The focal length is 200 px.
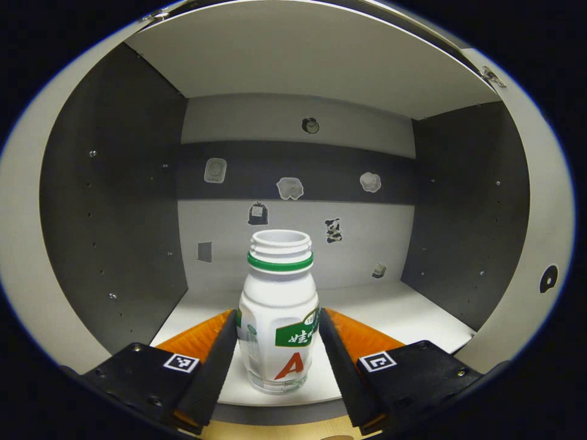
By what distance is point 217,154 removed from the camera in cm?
29.2

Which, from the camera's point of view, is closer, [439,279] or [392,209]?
[439,279]

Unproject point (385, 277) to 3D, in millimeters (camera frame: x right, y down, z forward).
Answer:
(211, 147, 392)

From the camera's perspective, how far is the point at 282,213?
0.326m

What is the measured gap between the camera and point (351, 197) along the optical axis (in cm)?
34.1

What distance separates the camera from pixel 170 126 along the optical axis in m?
0.233

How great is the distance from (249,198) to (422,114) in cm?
40.7

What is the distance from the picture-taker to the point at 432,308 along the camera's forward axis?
0.271m

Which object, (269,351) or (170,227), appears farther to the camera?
(170,227)

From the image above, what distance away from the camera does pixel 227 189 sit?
305 millimetres

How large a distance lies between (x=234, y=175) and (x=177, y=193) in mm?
108

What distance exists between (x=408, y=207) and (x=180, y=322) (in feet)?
1.613

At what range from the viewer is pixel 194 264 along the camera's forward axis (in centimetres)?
31.9

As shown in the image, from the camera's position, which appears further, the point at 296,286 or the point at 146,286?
the point at 146,286

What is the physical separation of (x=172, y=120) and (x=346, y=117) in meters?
0.309

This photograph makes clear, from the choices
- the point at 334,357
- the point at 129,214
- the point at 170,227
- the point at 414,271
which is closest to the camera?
the point at 334,357

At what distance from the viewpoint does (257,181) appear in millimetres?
311

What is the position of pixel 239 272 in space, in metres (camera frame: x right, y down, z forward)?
(-0.098, 0.108, 0.334)

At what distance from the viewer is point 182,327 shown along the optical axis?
0.706 feet

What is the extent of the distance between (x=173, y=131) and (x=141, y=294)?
0.285 metres

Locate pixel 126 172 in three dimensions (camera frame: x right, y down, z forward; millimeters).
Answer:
(-184, -62, 152)

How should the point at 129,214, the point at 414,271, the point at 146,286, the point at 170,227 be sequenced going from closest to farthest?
the point at 129,214 → the point at 146,286 → the point at 170,227 → the point at 414,271

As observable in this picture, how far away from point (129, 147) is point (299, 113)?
0.277 m
